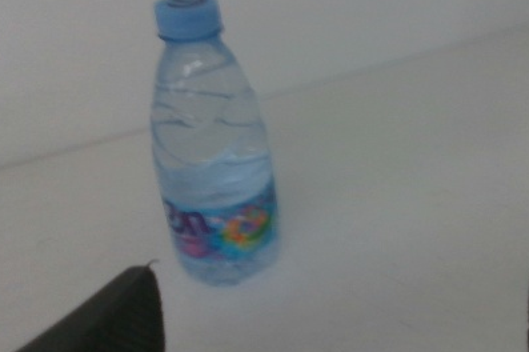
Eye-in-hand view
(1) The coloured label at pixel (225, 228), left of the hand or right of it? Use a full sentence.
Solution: To reach the coloured label at pixel (225, 228), the hand has to go left.
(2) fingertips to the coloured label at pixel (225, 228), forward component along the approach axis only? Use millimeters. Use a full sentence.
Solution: For the fingertips to be even with the coloured label at pixel (225, 228), the arm must advance 194 millimeters.
